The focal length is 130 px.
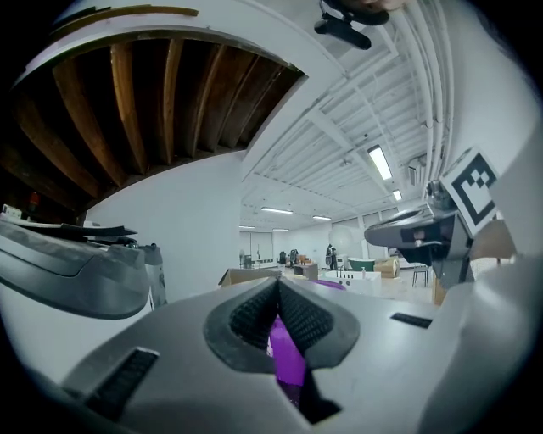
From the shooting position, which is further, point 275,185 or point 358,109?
point 275,185

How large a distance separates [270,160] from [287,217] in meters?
2.731

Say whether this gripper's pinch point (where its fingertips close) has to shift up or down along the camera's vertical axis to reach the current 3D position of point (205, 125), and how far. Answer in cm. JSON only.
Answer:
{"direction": "up", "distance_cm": 93.7}

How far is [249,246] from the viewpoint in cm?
516.0

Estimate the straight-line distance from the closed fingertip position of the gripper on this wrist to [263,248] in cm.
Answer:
539.1

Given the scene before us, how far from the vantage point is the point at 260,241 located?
530.1cm

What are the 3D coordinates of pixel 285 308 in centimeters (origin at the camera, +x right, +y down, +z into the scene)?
(0.9, 7.6, 9.0)

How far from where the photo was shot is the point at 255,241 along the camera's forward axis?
5.169m

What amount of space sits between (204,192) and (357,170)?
2902mm

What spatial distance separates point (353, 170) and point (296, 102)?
2093 millimetres

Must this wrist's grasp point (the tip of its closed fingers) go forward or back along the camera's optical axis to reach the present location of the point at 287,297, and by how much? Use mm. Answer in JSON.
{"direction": "back", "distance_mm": 20}

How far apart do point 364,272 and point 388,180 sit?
2.461m

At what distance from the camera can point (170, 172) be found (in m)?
1.106

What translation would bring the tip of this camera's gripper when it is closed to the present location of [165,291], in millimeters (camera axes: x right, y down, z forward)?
(-870, 547, 631)

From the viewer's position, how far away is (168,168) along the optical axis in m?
1.071

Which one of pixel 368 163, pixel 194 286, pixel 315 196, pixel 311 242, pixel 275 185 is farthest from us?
pixel 311 242

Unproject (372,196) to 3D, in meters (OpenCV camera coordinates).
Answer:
(3.321, -0.648, 3.673)

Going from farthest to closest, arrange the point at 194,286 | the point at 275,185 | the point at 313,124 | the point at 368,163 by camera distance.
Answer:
the point at 275,185 → the point at 368,163 → the point at 313,124 → the point at 194,286

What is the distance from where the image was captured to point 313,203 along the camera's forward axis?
4050 mm

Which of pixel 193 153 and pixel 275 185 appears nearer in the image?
pixel 193 153

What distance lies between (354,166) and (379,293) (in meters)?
3.065

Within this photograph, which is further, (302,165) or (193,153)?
(302,165)

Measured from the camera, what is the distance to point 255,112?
121.1cm

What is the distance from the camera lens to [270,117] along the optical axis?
1.211 metres

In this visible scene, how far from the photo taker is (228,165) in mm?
1591

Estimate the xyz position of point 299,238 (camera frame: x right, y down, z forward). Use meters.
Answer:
(1.159, 1.048, 5.650)

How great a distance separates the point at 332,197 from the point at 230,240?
11.222ft
